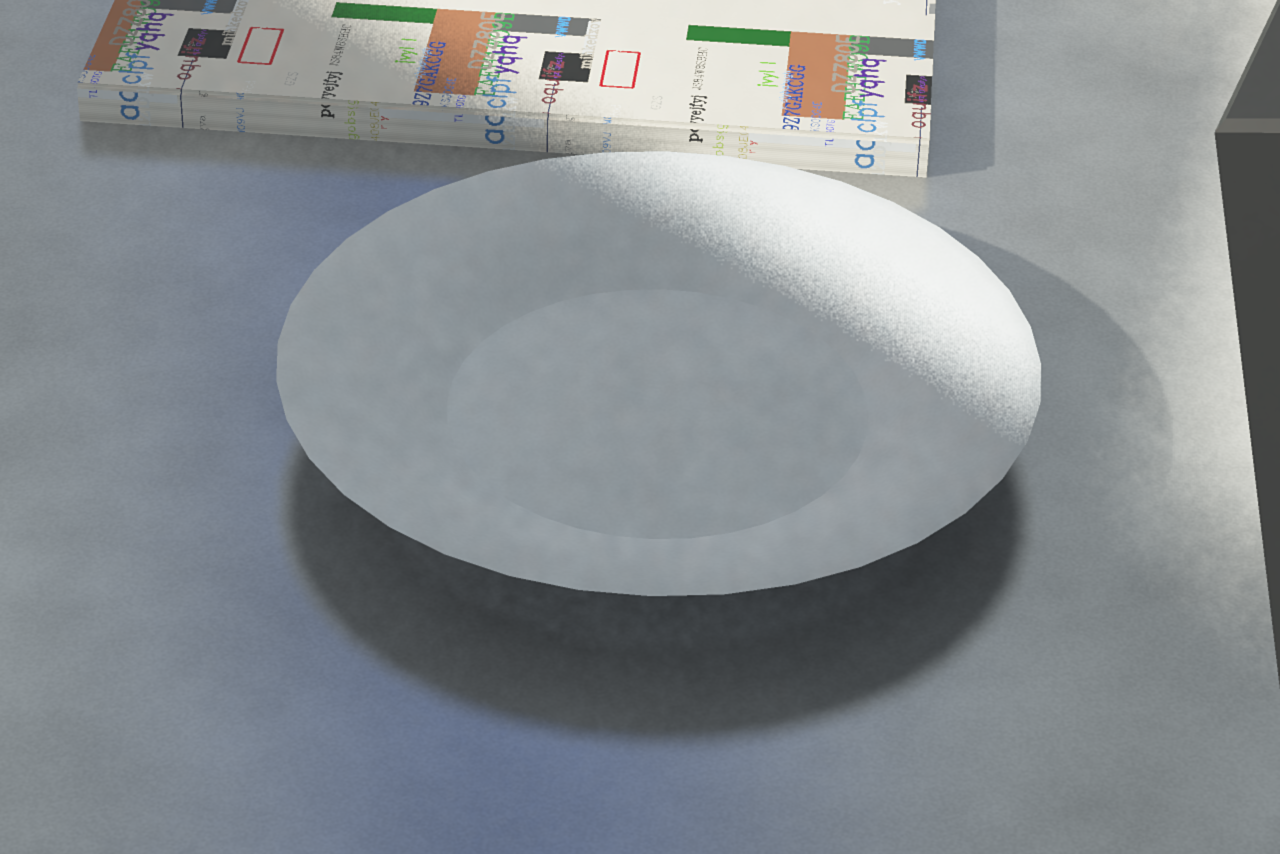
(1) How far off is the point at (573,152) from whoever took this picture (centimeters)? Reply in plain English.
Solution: The depth is 73.0 cm.
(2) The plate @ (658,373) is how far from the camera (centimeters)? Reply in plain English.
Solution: 65.7 cm from the camera.
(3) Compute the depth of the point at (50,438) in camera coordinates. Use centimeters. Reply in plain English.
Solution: Roughly 64.3 cm from the viewpoint.
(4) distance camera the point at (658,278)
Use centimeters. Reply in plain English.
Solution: I'd estimate 68.2 cm.
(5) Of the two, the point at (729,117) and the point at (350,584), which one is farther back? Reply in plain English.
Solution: The point at (729,117) is the more distant one.
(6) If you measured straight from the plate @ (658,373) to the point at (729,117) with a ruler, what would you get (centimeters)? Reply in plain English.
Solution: Just about 9.0 cm.
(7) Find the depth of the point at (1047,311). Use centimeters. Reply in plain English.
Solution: Around 68.4 cm.
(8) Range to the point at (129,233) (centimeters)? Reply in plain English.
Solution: 70.1 cm, roughly.
